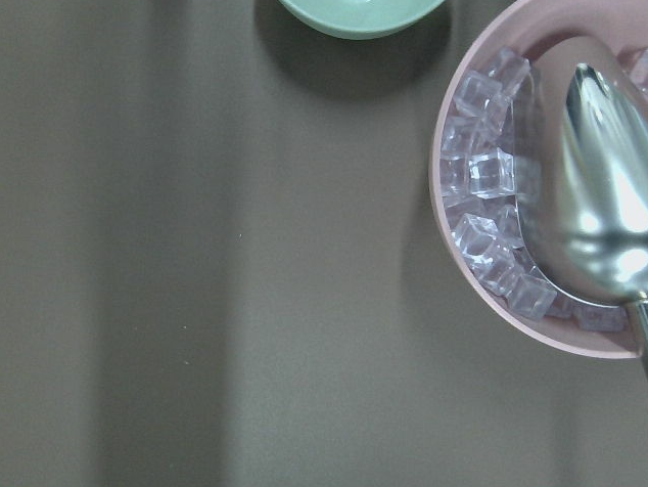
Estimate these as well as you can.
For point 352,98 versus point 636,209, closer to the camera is point 636,209.
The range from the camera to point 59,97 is 32.0 centimetres.
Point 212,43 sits 32.2 centimetres from the camera.
